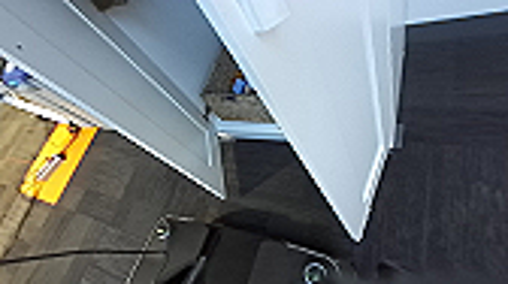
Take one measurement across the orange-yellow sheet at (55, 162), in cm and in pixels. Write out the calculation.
True span ≈ 51.3 cm
Edge pixels: (36, 197), (72, 134)
Apparent span = √((72 - 36)² + (197 - 134)²) = 73 px
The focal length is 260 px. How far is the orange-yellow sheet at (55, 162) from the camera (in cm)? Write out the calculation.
Distance = focal length × true span / apparent span = 260 × 51.3 / 73 = 182.7 cm
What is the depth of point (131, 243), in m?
1.32
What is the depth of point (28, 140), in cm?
237.8
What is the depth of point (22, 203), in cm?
191.9
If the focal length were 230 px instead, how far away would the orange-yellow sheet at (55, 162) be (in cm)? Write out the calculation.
Distance = focal length × true span / apparent span = 230 × 51.3 / 73 = 161.6 cm
